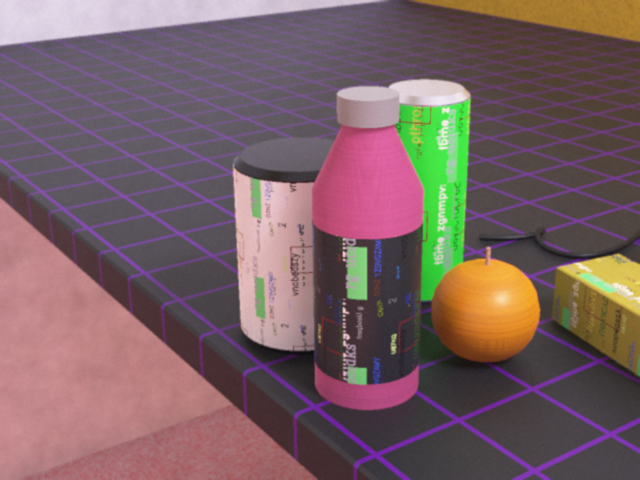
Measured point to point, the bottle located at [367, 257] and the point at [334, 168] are 4.6 cm apart.
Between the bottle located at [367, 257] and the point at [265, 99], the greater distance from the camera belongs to the point at [265, 99].
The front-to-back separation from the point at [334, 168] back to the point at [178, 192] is 35.3 cm.
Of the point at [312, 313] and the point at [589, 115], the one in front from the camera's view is the point at [312, 313].
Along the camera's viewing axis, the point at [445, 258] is 59.7 cm out.
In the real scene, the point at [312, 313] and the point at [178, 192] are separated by 31.3 cm, point to point.
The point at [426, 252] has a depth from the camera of 59.2 cm.
